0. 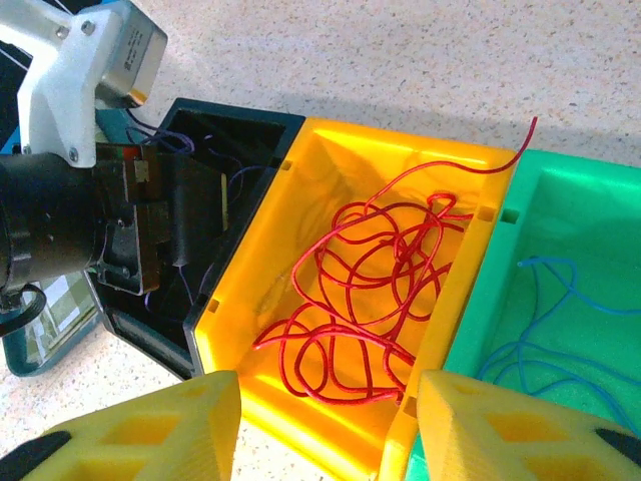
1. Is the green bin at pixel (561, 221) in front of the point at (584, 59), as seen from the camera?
yes
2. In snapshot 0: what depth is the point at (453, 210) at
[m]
~0.236 meters
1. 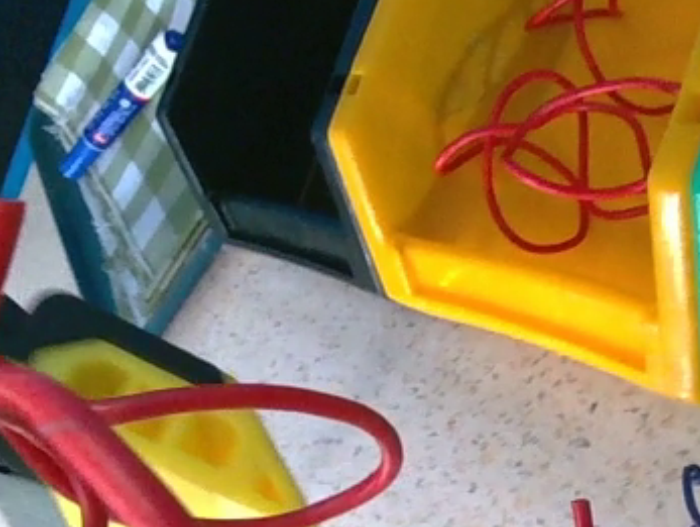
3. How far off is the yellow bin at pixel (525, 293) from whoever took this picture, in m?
~0.224 meters
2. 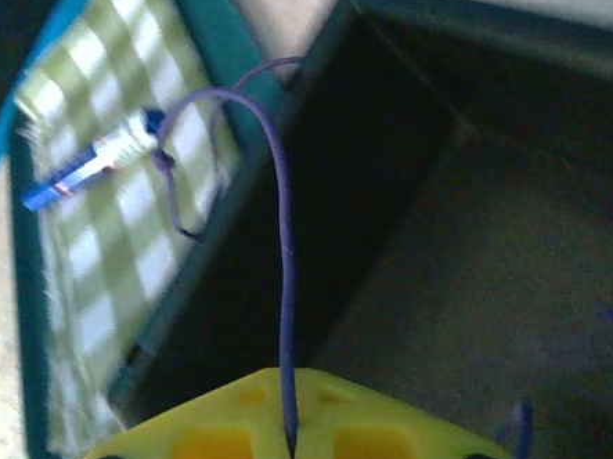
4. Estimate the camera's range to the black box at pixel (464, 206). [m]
~0.188 meters
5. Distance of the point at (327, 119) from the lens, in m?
~0.150 meters
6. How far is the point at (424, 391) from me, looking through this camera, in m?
~0.181 meters
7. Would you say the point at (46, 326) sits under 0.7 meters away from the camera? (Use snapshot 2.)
yes
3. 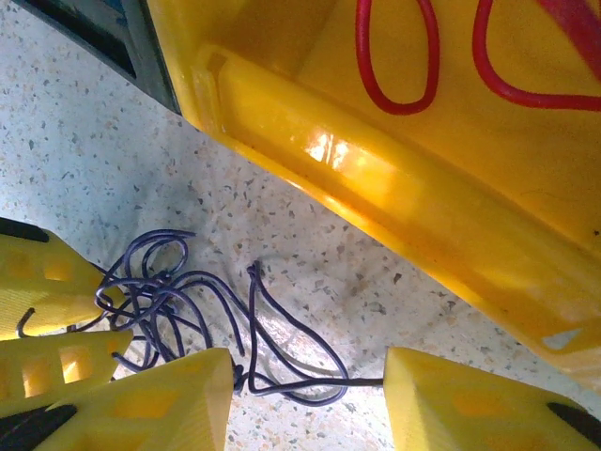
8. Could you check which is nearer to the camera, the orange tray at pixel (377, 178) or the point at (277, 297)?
the orange tray at pixel (377, 178)
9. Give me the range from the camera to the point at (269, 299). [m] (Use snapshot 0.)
~0.239 meters
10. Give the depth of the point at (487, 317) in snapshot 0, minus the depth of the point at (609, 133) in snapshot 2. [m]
0.032 meters
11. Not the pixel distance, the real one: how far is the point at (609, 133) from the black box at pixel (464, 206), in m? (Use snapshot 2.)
~0.066 meters
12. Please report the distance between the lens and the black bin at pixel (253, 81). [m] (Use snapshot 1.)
~0.355 meters
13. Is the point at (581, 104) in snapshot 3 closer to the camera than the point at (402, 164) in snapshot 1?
yes
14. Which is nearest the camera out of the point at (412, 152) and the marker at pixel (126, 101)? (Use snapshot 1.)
the point at (412, 152)
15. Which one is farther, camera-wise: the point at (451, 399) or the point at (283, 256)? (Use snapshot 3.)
the point at (283, 256)
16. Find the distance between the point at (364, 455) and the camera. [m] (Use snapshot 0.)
~0.191 meters
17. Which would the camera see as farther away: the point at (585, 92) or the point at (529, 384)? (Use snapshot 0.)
the point at (585, 92)
